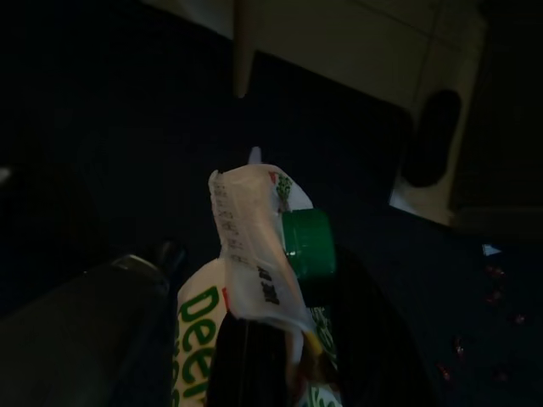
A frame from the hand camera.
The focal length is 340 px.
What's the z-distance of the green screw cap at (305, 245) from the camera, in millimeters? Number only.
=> 77
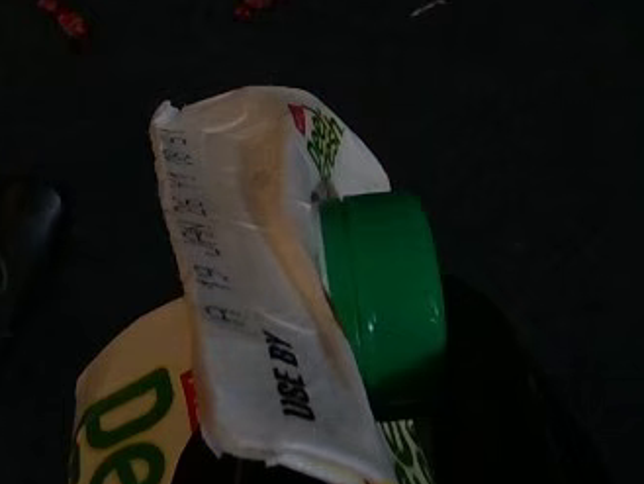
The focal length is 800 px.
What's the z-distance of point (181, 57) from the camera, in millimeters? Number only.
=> 620
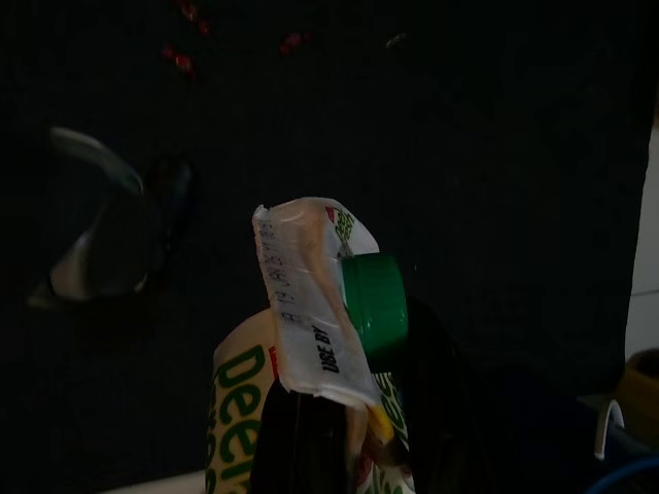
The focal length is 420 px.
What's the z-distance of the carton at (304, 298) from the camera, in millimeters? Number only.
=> 77
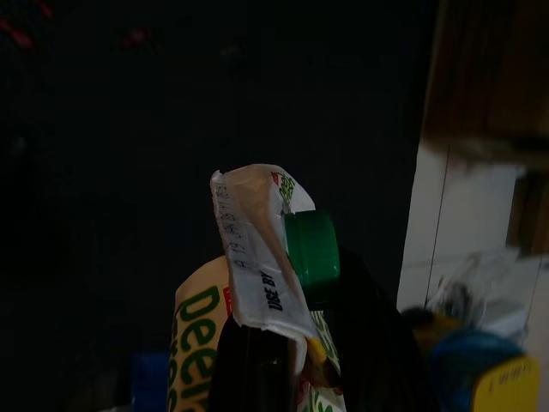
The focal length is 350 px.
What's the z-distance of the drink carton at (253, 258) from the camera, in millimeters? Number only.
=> 74
